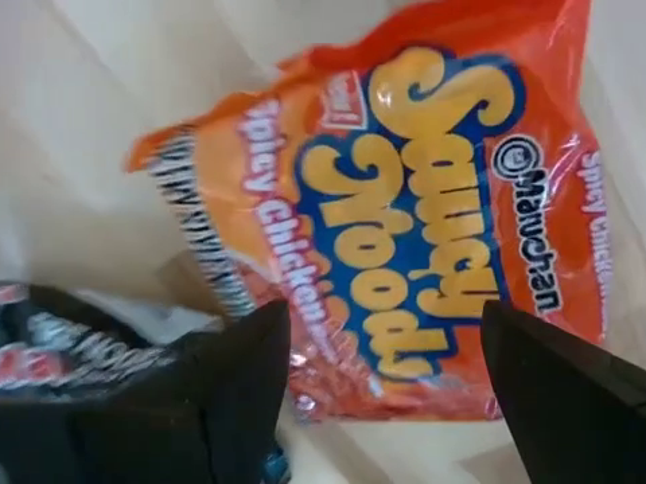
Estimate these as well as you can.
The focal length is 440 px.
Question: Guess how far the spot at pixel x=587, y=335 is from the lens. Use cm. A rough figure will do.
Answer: 12 centimeters.

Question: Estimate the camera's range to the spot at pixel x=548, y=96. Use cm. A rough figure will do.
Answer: 9 centimeters.

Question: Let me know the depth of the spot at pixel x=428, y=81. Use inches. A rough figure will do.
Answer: 4 inches.

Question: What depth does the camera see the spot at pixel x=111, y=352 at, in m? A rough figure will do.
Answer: 0.16 meters.

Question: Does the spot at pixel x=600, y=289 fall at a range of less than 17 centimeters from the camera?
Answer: Yes.

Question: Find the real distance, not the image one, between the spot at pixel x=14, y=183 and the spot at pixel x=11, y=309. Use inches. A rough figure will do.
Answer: 2 inches.

